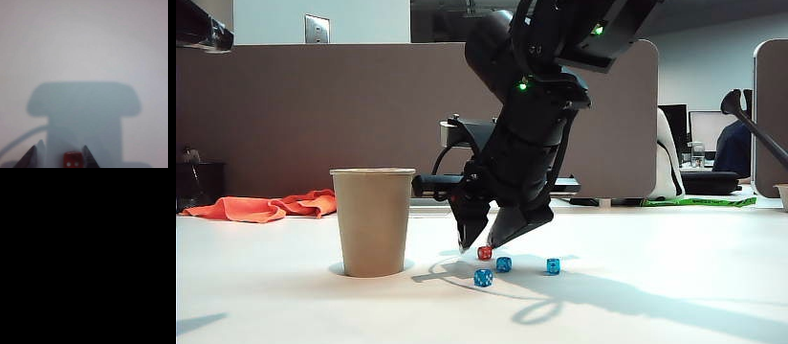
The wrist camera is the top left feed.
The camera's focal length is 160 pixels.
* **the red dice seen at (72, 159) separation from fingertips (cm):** 2
